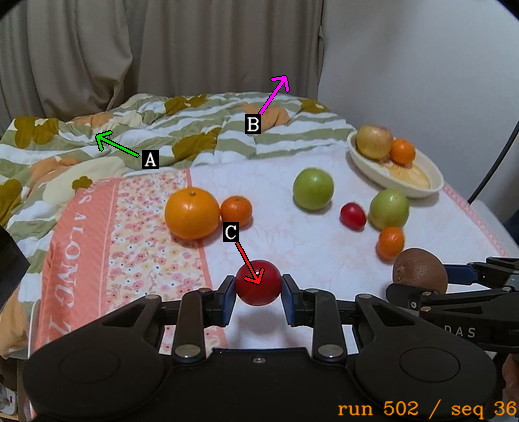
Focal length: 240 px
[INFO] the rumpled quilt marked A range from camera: 73.0 centimetres
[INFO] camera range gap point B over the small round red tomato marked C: 122.3 centimetres
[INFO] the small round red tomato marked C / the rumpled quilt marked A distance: 93.7 centimetres
